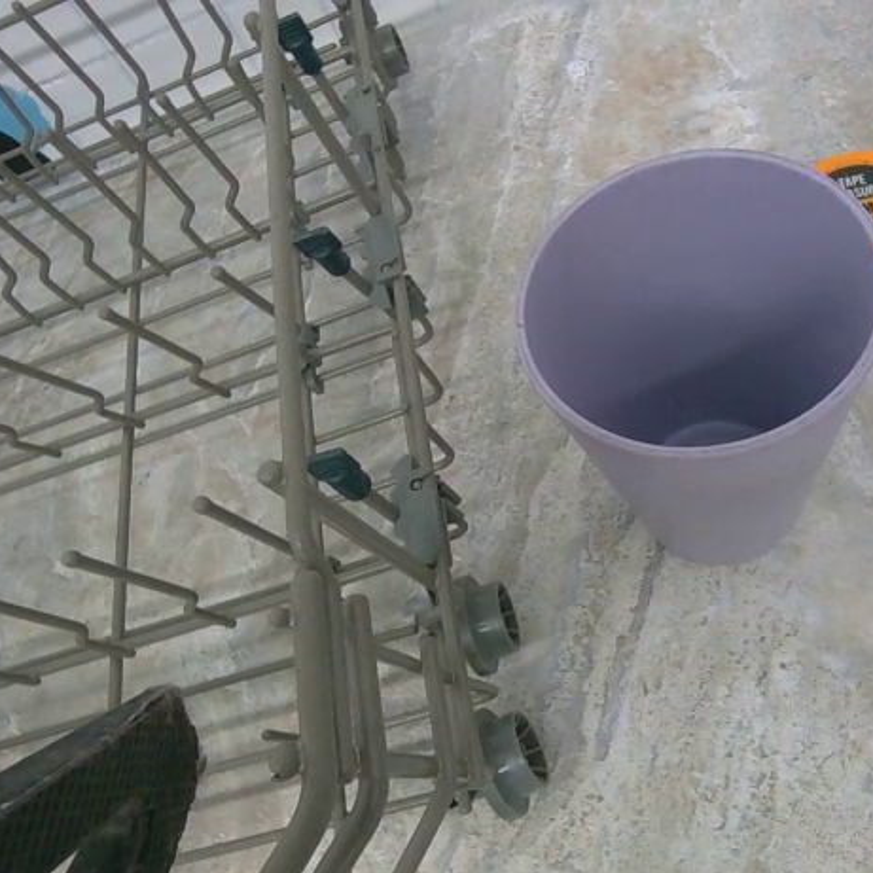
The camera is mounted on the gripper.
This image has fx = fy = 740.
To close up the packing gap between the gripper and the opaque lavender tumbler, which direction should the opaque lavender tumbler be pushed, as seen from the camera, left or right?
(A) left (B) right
A
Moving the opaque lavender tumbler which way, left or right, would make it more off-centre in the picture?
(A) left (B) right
B
